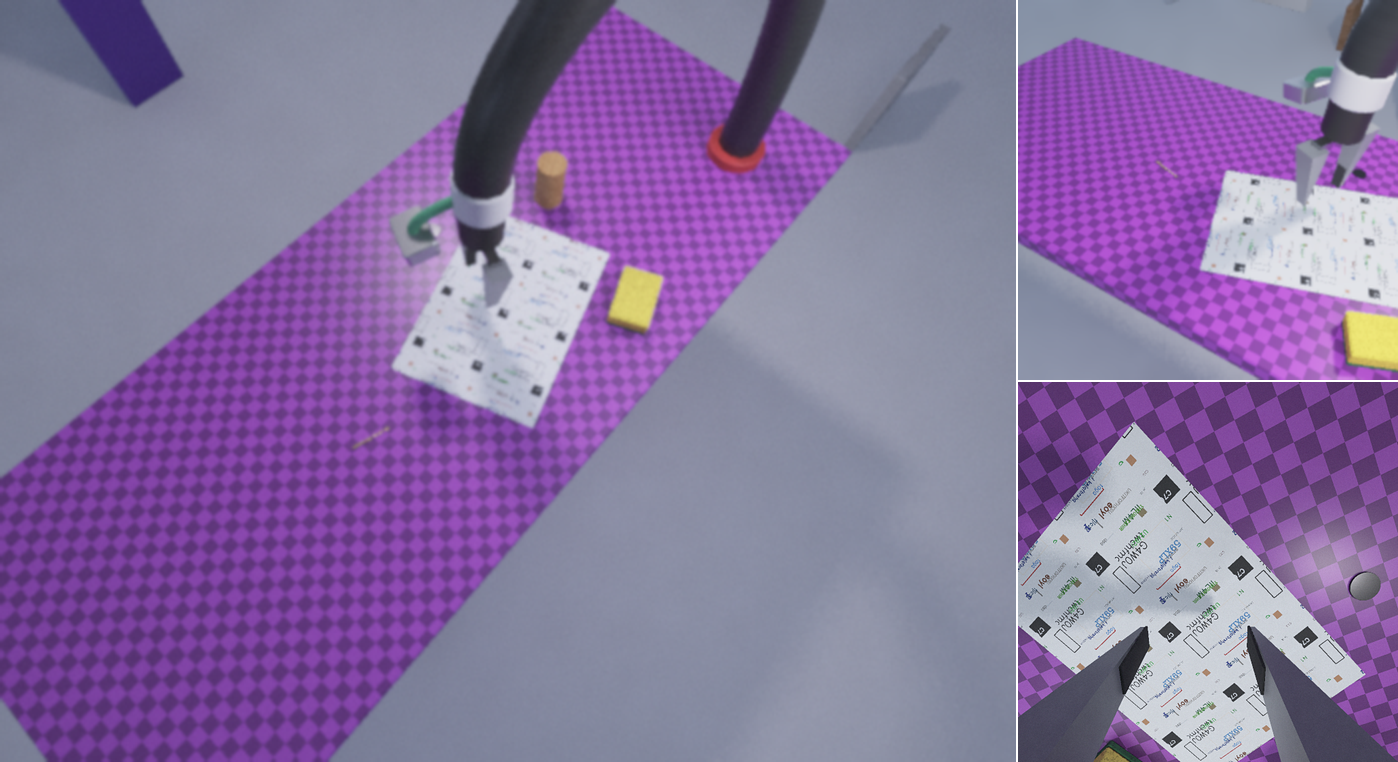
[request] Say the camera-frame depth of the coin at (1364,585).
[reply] Looks like 0.163m.
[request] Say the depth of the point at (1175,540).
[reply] Looks like 0.163m.
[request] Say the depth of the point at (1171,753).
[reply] Looks like 0.210m.
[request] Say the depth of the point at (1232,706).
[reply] Looks like 0.195m.
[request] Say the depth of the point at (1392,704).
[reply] Looks like 0.187m.
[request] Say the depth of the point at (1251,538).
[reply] Looks like 0.161m.
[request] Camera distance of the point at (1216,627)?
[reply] It's 0.178m away.
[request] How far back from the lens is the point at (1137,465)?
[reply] Approximately 0.153m.
